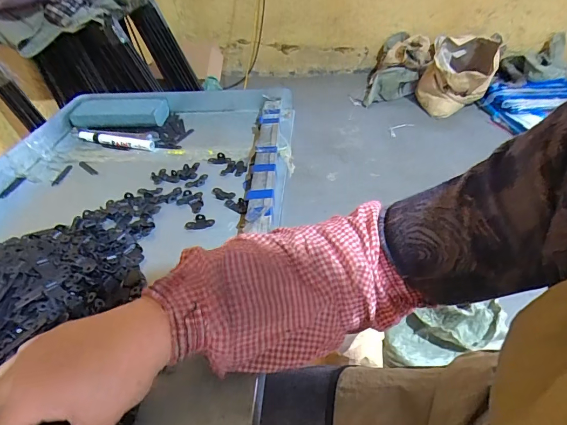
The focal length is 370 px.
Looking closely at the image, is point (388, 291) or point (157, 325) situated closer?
point (157, 325)

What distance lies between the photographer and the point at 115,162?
56.2 centimetres

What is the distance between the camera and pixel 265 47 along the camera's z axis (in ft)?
7.762

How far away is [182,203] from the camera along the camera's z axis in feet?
1.547

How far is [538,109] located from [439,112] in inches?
21.03

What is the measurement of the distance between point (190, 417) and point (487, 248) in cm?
25.6

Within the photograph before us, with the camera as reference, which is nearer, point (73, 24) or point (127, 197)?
point (127, 197)

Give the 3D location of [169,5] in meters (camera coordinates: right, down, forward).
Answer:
(-0.702, -1.276, 2.269)

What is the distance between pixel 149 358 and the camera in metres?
0.240

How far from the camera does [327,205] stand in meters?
1.753

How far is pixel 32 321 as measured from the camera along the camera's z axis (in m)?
0.335

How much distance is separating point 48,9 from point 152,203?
105.6 cm

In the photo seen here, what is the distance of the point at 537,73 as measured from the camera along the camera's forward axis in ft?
7.505

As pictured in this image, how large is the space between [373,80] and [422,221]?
2.242 meters

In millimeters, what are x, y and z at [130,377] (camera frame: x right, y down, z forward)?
(-98, 106, 237)

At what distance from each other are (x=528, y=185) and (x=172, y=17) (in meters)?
2.613

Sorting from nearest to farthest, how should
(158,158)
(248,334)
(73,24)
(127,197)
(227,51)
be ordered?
(248,334) → (127,197) → (158,158) → (73,24) → (227,51)

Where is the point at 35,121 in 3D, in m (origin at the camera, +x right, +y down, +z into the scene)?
(-0.855, -0.315, 1.276)

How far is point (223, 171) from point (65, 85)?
4.205ft

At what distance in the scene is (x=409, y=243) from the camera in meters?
0.304

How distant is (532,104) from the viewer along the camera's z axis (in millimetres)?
2066

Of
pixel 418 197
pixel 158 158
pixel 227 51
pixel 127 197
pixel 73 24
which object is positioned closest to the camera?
pixel 418 197

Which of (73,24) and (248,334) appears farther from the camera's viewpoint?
(73,24)
